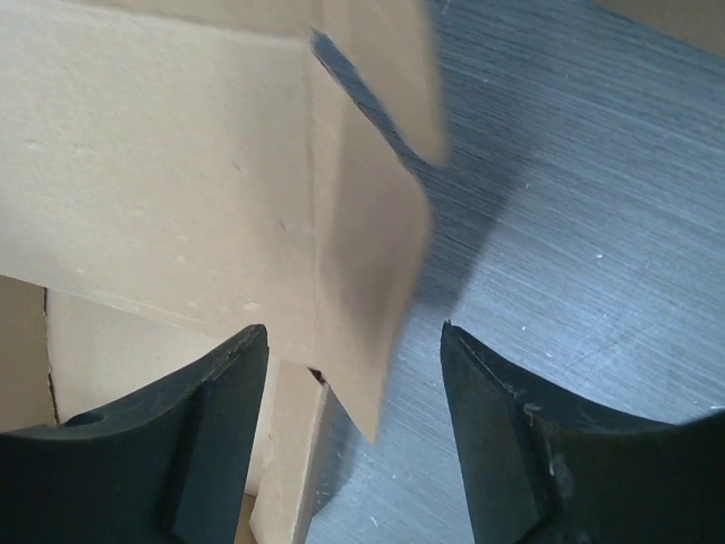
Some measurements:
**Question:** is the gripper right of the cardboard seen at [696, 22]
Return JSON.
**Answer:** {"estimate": false}

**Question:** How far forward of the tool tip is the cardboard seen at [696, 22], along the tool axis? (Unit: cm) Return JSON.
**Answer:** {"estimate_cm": 11}

